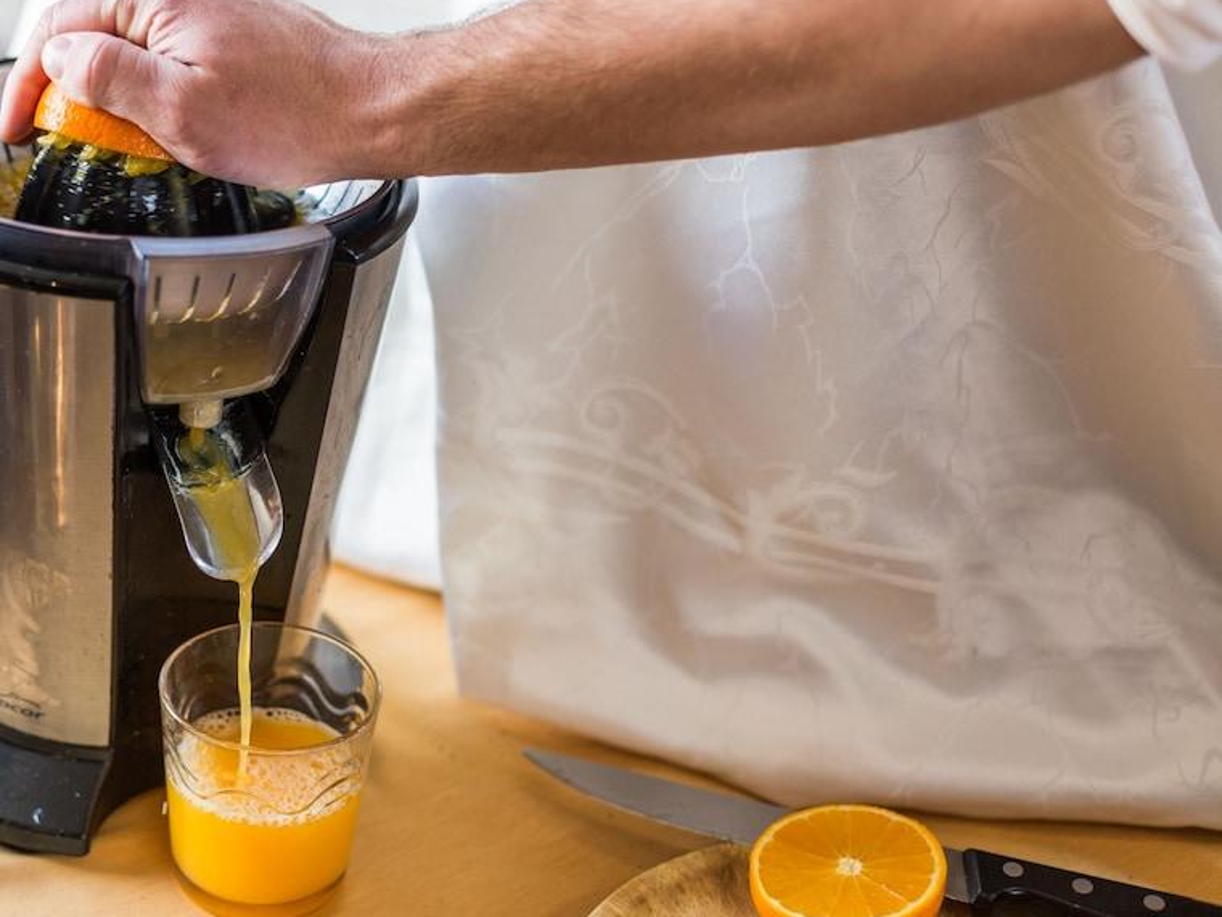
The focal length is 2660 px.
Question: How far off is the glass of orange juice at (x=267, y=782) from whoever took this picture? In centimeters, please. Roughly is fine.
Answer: The glass of orange juice at (x=267, y=782) sits 94 centimeters from the camera.

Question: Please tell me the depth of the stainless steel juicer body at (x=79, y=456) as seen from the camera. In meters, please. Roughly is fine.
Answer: The stainless steel juicer body at (x=79, y=456) has a depth from the camera of 0.91 meters.

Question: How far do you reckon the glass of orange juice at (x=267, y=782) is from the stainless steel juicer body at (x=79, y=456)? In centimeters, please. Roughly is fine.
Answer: The distance from the glass of orange juice at (x=267, y=782) to the stainless steel juicer body at (x=79, y=456) is 13 centimeters.

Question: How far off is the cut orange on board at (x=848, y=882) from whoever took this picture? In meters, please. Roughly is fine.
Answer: In camera coordinates, the cut orange on board at (x=848, y=882) has a depth of 0.93 meters.

